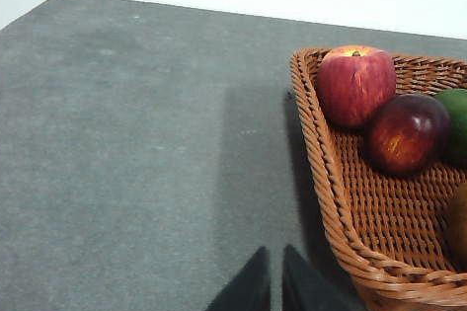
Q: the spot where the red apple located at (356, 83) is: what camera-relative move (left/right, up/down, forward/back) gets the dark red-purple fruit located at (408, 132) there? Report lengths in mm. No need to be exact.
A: 30 millimetres left / 42 millimetres up / 40 millimetres forward.
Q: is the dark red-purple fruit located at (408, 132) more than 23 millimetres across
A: Yes.
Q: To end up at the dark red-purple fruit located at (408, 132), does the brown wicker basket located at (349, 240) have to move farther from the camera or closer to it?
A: Farther.
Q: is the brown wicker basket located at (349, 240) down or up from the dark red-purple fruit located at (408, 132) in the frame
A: Down.
